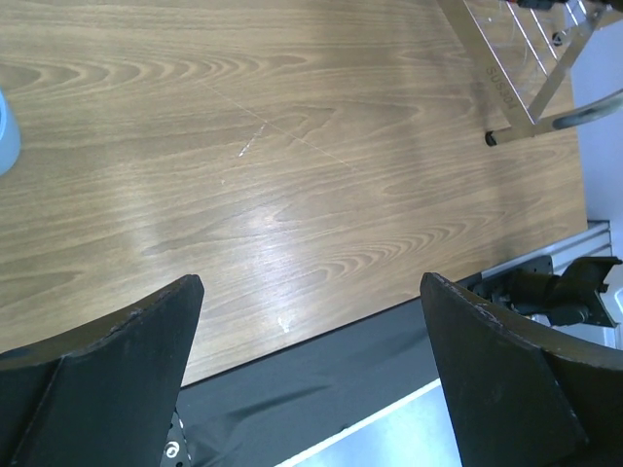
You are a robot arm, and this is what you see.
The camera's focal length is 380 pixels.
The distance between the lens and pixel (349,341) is 17.6 inches.
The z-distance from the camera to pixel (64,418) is 2.7 inches.
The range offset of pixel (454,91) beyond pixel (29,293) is 8.9 inches.
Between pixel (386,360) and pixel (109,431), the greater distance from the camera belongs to pixel (386,360).
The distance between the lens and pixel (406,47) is 19.3 inches.
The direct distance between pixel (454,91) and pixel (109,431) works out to 22.3 inches.
